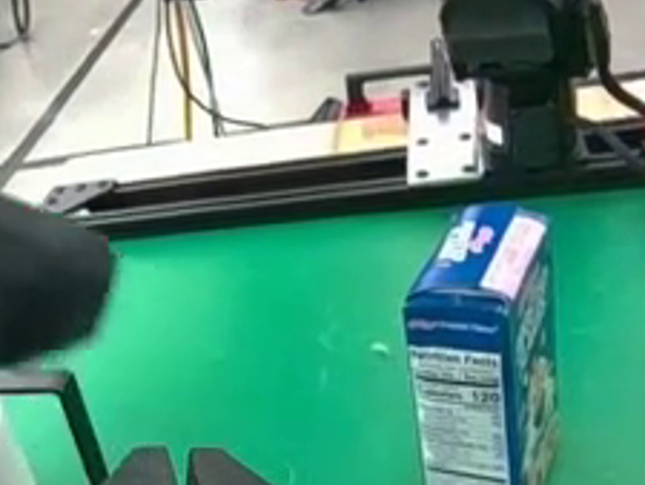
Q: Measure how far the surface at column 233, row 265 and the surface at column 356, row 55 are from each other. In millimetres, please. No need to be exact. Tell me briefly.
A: approx 2836 mm
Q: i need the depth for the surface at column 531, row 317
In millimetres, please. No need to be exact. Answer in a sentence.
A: I'd say 398 mm.
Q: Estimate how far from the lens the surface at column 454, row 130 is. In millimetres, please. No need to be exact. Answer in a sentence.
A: That's 746 mm.
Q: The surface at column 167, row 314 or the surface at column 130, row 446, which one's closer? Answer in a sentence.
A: The nearer one is the surface at column 130, row 446.
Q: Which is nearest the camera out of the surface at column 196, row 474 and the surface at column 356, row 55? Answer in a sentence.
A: The surface at column 196, row 474 is in front.
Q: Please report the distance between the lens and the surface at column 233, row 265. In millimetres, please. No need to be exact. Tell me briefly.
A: Estimated at 664 mm.
